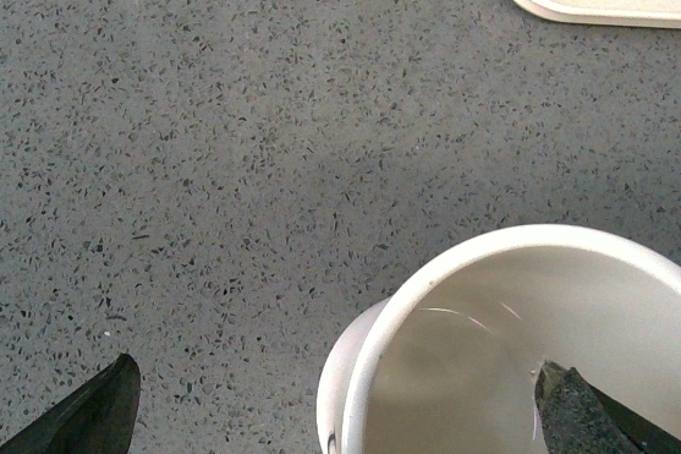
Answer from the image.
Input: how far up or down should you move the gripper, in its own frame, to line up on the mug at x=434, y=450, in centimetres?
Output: Down: 7.2 centimetres
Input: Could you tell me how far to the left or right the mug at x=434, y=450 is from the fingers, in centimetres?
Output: Right: 4.3 centimetres
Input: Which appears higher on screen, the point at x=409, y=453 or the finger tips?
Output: The finger tips
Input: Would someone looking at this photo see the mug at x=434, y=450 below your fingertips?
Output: Yes
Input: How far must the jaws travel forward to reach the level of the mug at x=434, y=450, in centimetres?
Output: 4.0 centimetres
